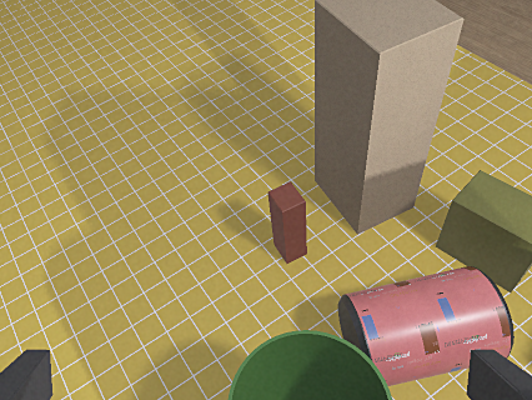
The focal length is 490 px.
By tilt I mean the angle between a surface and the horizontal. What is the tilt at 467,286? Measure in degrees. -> 13
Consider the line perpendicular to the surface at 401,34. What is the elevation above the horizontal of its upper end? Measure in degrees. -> 90
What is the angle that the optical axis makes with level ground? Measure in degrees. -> 52
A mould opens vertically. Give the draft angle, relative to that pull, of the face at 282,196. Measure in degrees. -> 89
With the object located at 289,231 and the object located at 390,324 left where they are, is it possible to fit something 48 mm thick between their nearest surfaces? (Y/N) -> Y
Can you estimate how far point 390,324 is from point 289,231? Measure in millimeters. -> 122
